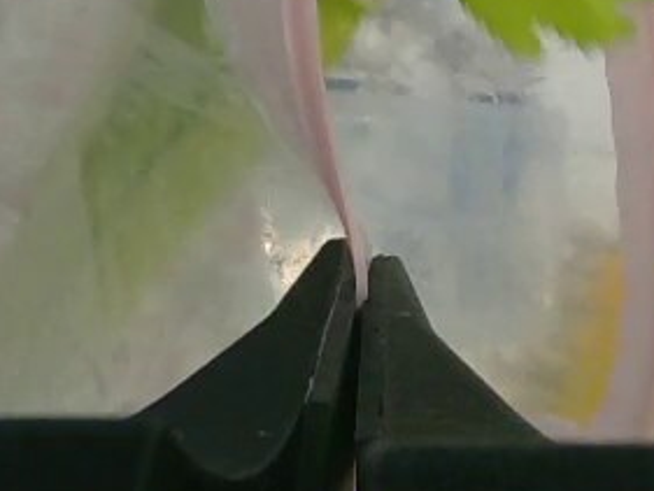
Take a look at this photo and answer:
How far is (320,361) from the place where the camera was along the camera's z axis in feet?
0.32

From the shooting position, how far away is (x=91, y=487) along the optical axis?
1.45 inches

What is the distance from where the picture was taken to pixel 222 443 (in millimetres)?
76

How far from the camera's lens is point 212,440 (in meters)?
0.08

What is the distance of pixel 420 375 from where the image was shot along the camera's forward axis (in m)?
0.09

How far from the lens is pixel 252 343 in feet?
0.34

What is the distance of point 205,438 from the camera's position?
3.01 inches

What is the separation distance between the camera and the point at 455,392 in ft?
0.29

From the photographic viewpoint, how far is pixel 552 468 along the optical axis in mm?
32
